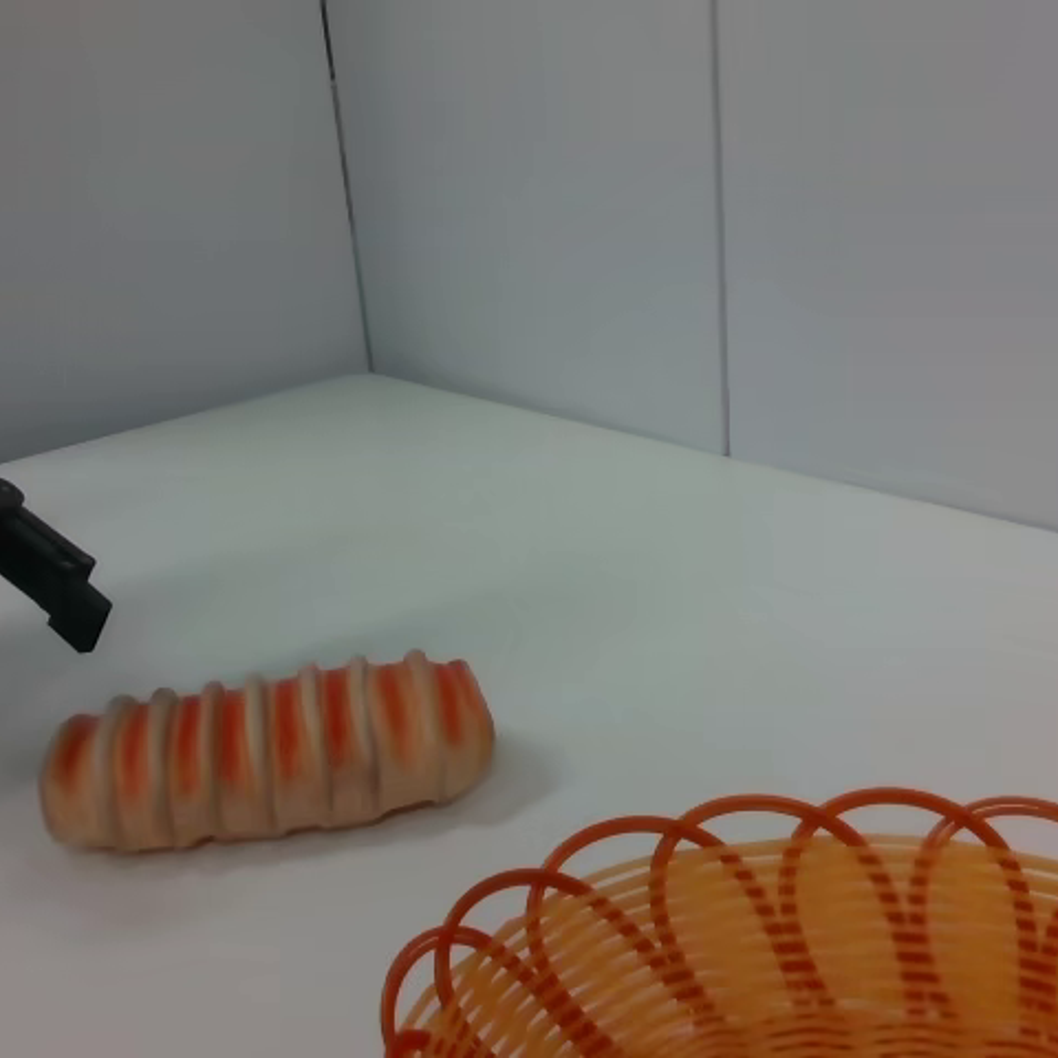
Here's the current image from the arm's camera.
Q1. If the robot turns its camera a little to the left, does the striped orange-and-cream toy loaf move toward the middle of the view?
A1. yes

Q2. Which way should the camera pan to bring the basket at 825,942 to the middle of the frame: right or left?
A2. right

Q3. If I push the basket at 825,942 from its left side, will it move toward the centre or away from the centre of the photo?
A3. away from the centre

